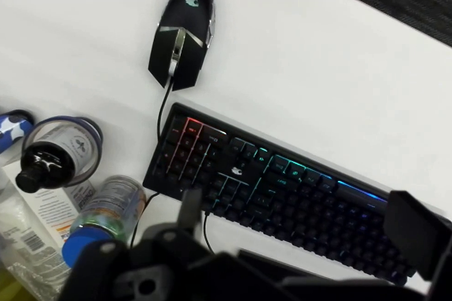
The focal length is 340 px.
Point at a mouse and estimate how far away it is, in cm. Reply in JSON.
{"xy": [184, 32], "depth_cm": 37.5}
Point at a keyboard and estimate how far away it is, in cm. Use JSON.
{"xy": [270, 189], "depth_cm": 48.2}
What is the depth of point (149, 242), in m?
0.113
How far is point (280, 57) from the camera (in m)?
0.420
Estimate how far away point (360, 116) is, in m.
0.454
